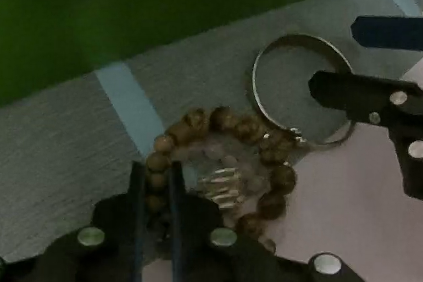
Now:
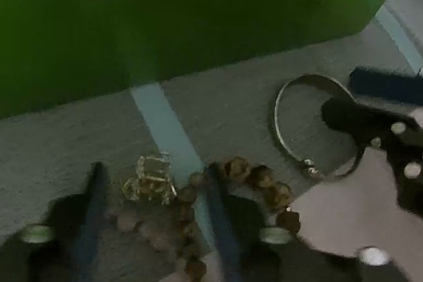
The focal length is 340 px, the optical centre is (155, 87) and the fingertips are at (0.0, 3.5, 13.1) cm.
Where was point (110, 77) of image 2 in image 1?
[73, 61]
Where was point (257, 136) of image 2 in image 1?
[235, 107]
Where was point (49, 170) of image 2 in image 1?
[16, 165]
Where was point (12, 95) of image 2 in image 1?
out of view
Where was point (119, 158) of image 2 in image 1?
[84, 145]
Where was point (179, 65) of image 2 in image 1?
[145, 40]
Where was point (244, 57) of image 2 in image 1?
[216, 25]
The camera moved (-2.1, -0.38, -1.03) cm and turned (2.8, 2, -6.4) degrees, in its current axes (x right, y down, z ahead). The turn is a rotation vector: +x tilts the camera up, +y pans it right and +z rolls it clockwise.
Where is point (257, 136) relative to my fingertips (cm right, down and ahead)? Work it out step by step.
Same point in image 1: (235, 107)
Lens distortion: too large to triangulate
Estimated depth ≈ 16.1 cm
Right of the camera ≈ 5.0 cm
Down from the camera ≈ 2.4 cm
From the fingertips = (right, down, depth) − fingertips = (5.0, 2.4, 16.1) − (0.0, 3.5, 13.1) = (5.0, -1.1, 3.0) cm
Between the fingers? no
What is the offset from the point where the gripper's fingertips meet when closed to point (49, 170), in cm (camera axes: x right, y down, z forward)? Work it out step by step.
Same point in image 1: (16, 165)
Lens distortion: too large to triangulate
Estimated depth ≈ 13.8 cm
Right of the camera ≈ -4.6 cm
Down from the camera ≈ 3.6 cm
From the fingertips = (right, down, depth) − fingertips = (-4.6, 3.6, 13.8) − (0.0, 3.5, 13.1) = (-4.6, 0.1, 0.7) cm
Between the fingers? maybe
